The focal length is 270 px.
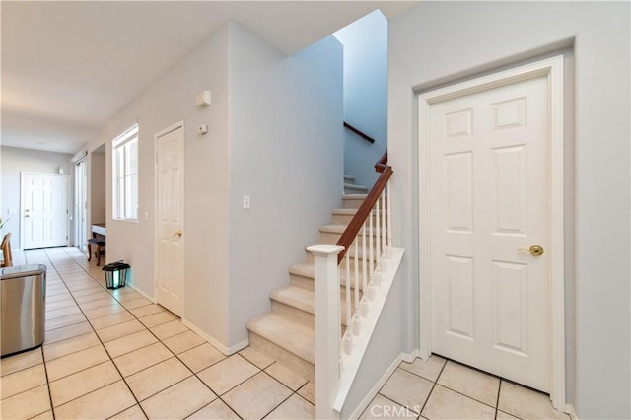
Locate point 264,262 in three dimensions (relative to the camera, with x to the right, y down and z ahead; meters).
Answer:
(-0.46, 0.48, 2.43)

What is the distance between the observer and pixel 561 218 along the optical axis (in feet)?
4.99

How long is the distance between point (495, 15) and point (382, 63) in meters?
2.53

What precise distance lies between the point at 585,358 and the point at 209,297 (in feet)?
8.33

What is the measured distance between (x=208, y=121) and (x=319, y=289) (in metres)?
1.81

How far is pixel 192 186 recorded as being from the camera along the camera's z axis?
99.8 inches

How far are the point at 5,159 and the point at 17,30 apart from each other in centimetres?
644

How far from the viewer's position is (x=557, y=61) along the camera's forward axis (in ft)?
5.01

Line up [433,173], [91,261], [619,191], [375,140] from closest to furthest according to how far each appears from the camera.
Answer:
[619,191], [433,173], [375,140], [91,261]

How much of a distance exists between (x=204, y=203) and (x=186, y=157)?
576 mm

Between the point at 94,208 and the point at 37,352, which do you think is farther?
the point at 94,208

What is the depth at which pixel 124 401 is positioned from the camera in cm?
162

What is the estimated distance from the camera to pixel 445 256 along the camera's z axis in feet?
6.56

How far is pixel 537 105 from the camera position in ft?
5.35

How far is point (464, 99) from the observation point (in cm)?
191

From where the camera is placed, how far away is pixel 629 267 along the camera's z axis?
1296mm

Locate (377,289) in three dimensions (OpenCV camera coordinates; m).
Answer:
(0.42, 0.54, 1.82)

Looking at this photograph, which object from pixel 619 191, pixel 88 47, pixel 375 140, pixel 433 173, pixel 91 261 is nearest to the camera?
pixel 619 191

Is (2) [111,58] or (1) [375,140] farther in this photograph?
(1) [375,140]

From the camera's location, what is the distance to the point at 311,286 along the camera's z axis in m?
2.49

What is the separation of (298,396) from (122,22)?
310 centimetres

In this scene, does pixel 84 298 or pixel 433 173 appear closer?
pixel 433 173

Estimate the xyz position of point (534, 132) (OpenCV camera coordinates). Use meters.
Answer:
(1.36, -0.48, 1.64)
